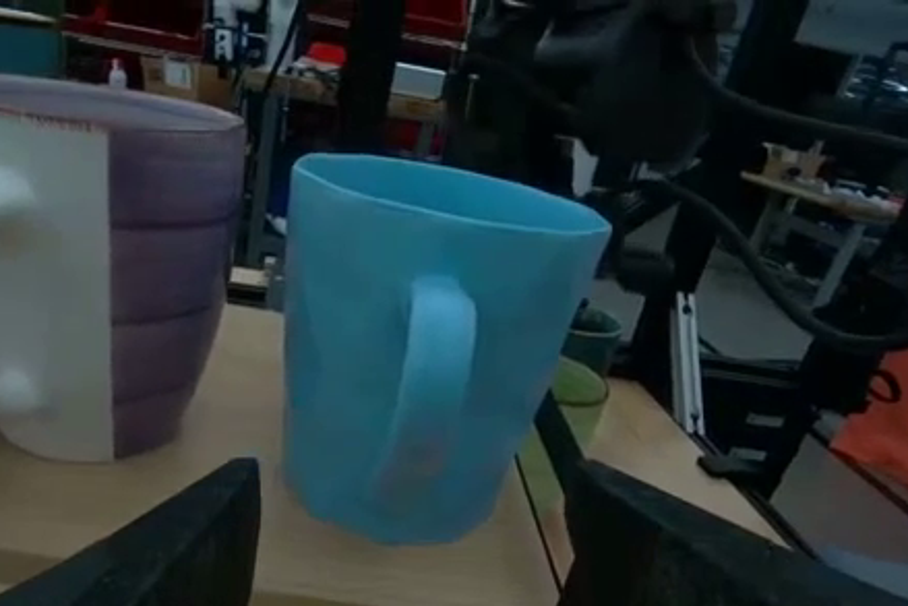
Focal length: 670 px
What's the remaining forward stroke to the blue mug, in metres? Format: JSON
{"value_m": 0.035}
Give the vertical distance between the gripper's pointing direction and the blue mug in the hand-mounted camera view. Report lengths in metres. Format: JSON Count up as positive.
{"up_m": 0.016}
